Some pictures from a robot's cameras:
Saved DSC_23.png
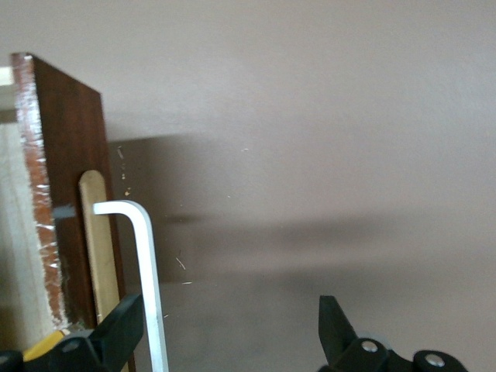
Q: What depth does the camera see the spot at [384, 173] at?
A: ~342 millimetres
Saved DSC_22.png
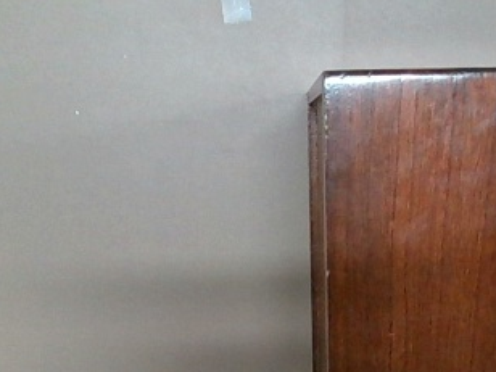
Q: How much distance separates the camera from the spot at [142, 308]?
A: ~576 millimetres
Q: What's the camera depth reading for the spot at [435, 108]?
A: ~345 millimetres
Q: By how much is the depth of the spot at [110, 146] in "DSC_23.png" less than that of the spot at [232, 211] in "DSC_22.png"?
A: 229 millimetres
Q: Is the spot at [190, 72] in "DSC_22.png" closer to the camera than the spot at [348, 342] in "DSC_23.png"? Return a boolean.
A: False
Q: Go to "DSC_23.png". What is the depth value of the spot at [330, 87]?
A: ~334 millimetres
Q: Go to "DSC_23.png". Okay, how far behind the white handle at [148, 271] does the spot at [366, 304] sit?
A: ~185 millimetres
